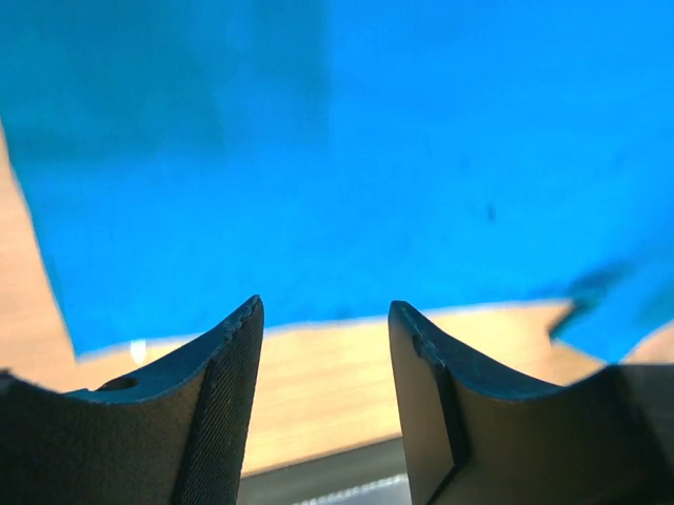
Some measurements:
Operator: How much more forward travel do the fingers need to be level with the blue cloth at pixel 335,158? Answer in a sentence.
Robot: Ignoring sideways offset, the blue cloth at pixel 335,158 is ahead of the fingertips along the tool axis by 9.0 cm.
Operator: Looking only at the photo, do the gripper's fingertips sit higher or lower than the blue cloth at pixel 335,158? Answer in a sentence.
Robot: In the photo, the gripper's fingertips appear lower than the blue cloth at pixel 335,158.
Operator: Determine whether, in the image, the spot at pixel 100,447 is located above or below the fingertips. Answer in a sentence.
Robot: The spot at pixel 100,447 appears below the fingertips in the image.
